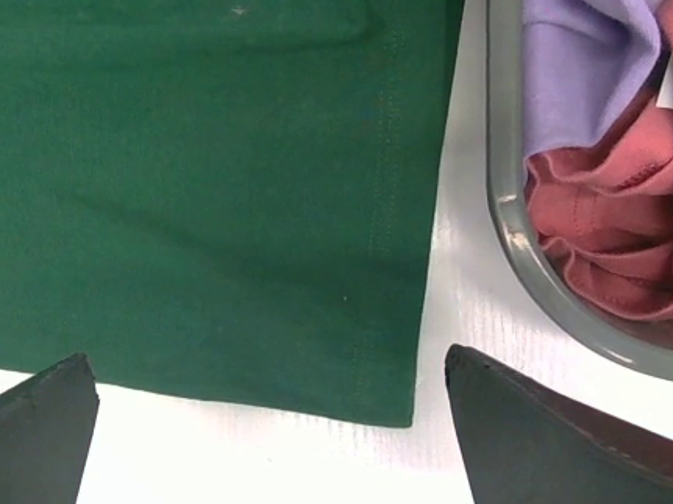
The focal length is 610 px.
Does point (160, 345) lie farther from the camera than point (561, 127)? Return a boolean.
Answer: True
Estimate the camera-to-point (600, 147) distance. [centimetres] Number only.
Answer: 18.0
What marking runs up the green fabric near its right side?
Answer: A faint line of stitching runs up the green fabric near its right side.
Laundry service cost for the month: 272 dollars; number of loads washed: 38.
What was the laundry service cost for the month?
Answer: 272 dollars
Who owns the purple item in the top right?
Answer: I can't tell from the photo who owns it.
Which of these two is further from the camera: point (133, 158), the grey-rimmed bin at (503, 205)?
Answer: point (133, 158)
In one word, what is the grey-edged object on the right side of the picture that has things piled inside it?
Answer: Bin
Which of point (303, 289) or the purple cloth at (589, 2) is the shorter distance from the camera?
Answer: purple cloth at (589, 2)
